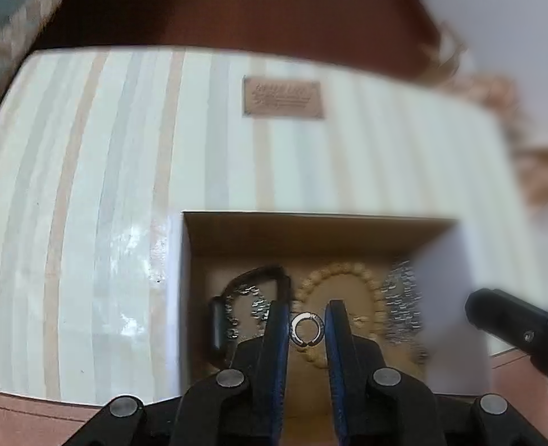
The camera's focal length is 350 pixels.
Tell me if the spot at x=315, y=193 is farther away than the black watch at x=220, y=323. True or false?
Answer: True
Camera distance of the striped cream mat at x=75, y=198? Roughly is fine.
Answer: ~24 cm
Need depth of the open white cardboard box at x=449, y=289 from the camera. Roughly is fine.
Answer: ~21 cm
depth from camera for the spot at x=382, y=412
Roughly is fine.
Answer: ~7 cm
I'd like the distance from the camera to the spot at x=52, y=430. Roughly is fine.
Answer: ~17 cm
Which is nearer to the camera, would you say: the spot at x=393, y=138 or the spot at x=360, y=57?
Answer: The spot at x=393, y=138
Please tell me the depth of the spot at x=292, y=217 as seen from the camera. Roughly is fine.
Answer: ~19 cm
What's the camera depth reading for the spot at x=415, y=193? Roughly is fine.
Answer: ~29 cm
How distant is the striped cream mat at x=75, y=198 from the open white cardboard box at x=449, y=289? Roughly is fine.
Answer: ~28 cm
